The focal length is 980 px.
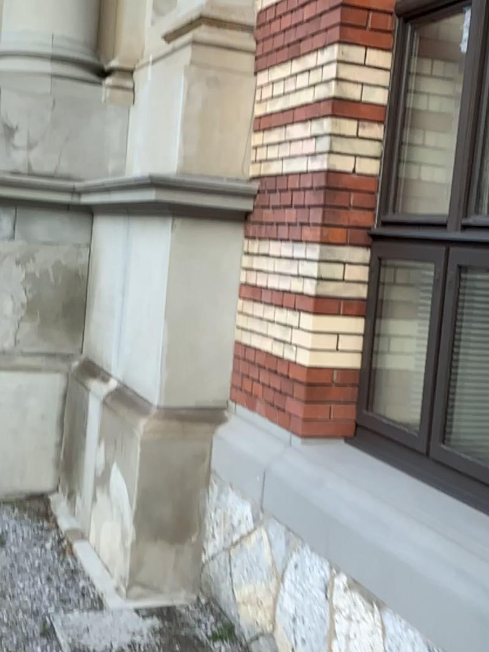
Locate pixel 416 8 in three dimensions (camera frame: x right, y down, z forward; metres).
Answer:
(0.66, -1.21, 3.71)

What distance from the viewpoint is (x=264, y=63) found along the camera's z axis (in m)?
4.36

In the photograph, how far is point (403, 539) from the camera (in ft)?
9.51

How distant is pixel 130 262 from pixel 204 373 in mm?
659

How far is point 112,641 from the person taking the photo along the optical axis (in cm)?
396

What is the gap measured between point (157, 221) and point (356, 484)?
6.10 feet

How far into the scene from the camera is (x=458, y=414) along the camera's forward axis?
3792mm

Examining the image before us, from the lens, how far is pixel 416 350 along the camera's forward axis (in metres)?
4.02

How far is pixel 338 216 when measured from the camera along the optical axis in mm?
3829

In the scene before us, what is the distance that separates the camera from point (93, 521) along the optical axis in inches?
192

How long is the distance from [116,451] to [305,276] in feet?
4.56

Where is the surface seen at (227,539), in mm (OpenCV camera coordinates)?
(-72, 908, 4215)

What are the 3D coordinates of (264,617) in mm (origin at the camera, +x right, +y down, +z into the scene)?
(76, 1110, 3775)

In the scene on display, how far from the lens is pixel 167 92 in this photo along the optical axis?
188 inches

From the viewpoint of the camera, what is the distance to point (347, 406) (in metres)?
3.92
